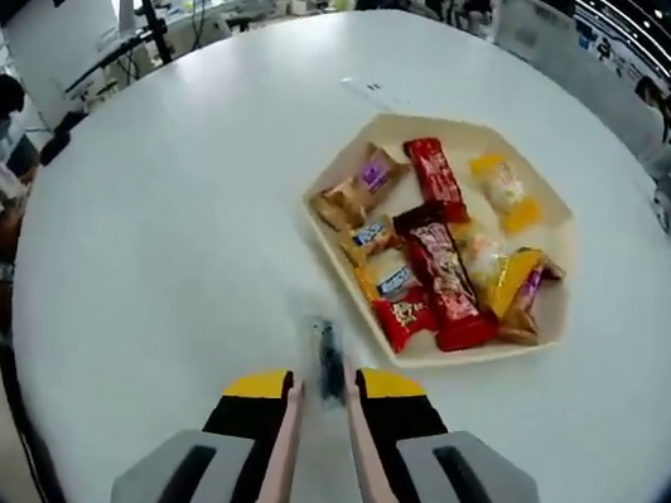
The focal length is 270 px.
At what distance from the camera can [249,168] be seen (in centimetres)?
22.5

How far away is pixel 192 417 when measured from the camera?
128 millimetres

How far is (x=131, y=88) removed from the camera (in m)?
0.381

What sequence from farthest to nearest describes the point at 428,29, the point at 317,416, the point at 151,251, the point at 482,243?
the point at 428,29, the point at 151,251, the point at 482,243, the point at 317,416

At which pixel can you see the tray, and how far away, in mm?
(334,227), 168 mm

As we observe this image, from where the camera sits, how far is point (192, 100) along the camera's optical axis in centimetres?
30.3

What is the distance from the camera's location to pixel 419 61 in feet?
1.172

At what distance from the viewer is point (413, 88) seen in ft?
0.981

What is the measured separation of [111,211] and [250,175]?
0.166 metres

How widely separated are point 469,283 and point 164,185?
0.274 m

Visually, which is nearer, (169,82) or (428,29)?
(169,82)

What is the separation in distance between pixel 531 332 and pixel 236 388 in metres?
0.160

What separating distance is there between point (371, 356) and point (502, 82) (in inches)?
20.13

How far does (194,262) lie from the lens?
0.180 metres

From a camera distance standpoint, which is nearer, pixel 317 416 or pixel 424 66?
pixel 317 416

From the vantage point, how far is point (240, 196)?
0.210 m

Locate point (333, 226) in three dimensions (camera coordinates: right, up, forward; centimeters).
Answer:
(-0.1, 1.6, 16.7)

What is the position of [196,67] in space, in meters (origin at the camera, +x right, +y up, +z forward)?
(-0.272, 0.364, 0.380)
